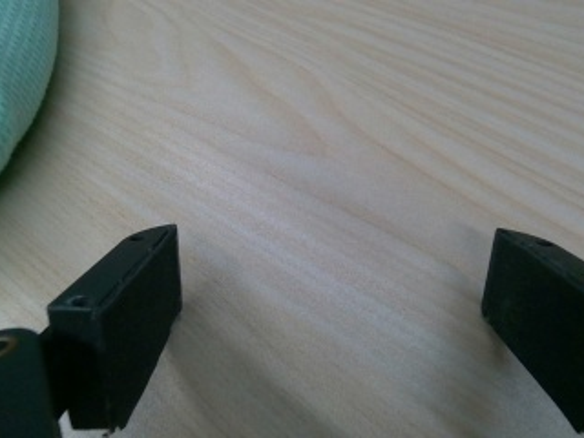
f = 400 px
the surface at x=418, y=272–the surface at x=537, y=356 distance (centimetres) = 3.7
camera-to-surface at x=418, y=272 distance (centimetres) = 10.6
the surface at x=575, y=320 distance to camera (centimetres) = 6.3
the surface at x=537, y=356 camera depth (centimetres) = 7.2
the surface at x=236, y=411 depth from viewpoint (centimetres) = 8.9
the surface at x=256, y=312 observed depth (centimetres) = 10.1
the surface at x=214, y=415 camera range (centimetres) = 8.9
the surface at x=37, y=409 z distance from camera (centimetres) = 4.3
